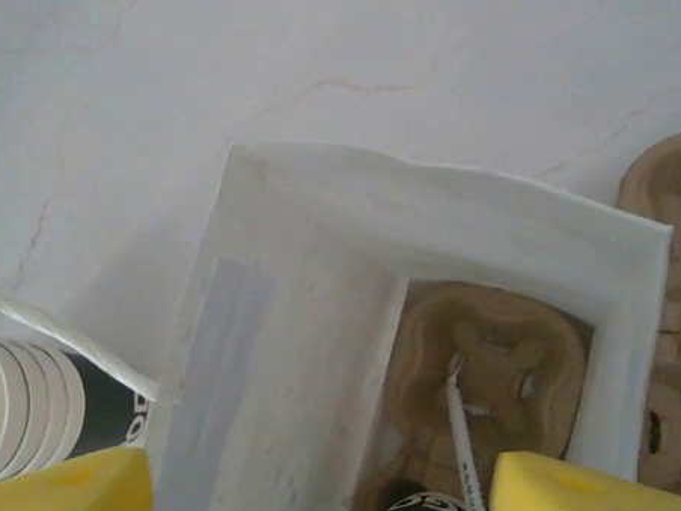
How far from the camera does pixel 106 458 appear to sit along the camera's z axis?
0.08m

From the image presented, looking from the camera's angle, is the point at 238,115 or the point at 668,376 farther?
the point at 238,115

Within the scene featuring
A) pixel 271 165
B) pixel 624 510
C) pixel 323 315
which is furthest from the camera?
pixel 323 315

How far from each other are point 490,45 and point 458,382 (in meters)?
0.24

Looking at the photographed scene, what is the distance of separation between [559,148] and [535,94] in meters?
0.04

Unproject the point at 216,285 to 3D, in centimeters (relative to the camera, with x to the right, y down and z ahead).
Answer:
(-3.6, 0.9, 17.1)

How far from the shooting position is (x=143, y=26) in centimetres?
53.2

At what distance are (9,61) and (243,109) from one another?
27.9 centimetres

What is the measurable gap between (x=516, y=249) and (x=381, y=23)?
32.2 centimetres

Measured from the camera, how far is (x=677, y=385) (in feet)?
1.07

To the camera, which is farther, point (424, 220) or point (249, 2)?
point (249, 2)

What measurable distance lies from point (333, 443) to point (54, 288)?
1.040 ft

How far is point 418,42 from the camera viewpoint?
0.45 metres

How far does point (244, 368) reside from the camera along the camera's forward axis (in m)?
0.20

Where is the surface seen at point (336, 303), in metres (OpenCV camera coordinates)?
(-0.002, 0.022, 0.269)

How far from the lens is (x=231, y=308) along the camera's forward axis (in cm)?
18.3

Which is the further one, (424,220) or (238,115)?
(238,115)

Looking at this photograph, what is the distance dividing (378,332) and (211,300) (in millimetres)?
186

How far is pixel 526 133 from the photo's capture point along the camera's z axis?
410mm

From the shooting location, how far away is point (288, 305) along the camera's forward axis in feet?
0.72

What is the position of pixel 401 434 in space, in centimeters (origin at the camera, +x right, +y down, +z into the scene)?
(3.6, 10.8, 35.5)

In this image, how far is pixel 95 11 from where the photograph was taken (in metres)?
0.56

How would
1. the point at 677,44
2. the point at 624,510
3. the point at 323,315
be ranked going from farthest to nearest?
the point at 677,44 > the point at 323,315 > the point at 624,510
